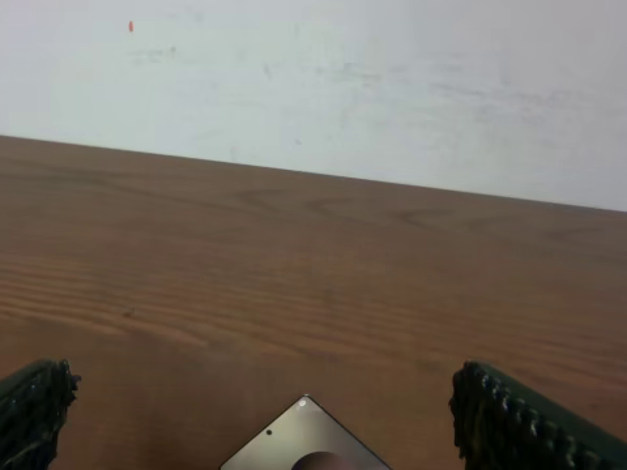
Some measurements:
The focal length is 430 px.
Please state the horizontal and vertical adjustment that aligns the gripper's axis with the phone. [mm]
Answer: Approximately 25 millimeters right and 147 millimeters down.
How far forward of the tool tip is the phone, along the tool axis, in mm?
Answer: Around 99 millimeters forward.
